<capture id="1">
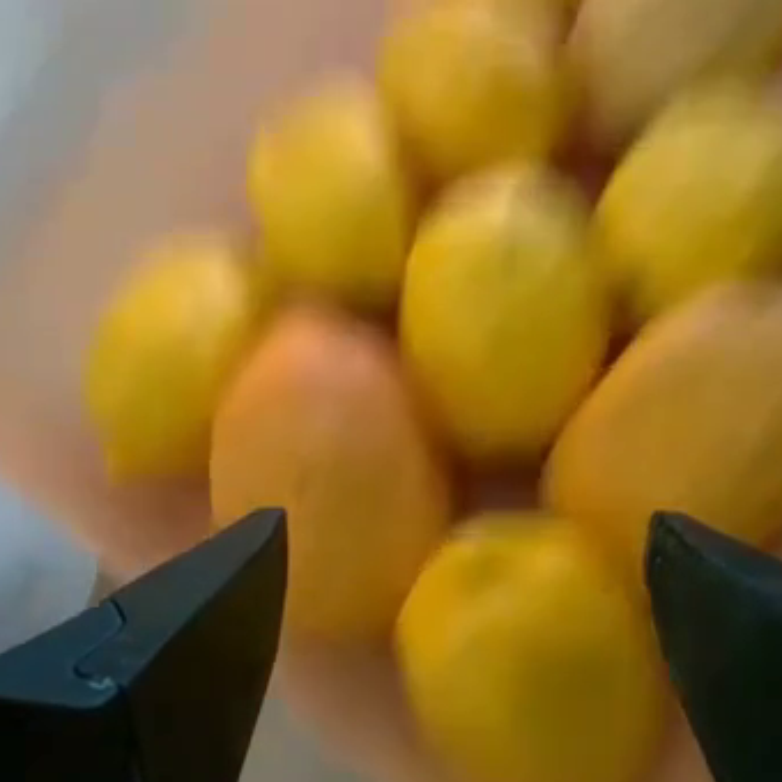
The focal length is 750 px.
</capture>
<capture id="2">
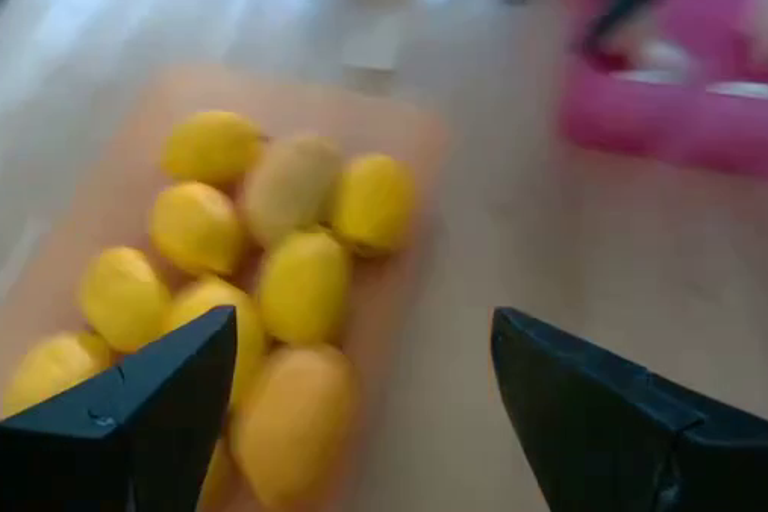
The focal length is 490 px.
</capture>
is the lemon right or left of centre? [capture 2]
Left.
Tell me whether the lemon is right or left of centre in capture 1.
Right.
